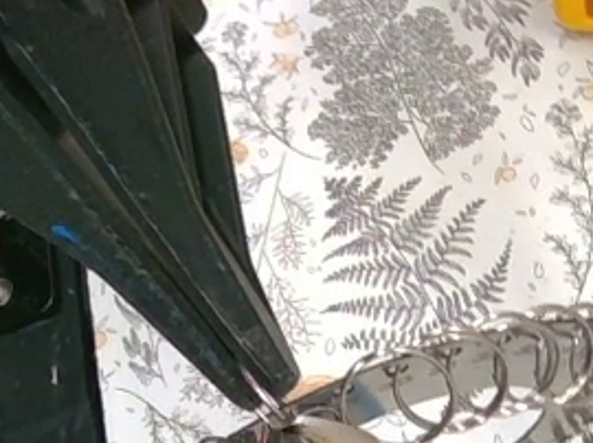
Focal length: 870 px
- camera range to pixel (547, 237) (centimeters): 43.3
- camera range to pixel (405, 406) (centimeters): 17.0
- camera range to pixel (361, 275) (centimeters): 45.3
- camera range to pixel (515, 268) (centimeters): 43.0
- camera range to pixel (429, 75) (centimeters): 50.7
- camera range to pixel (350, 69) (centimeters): 52.7
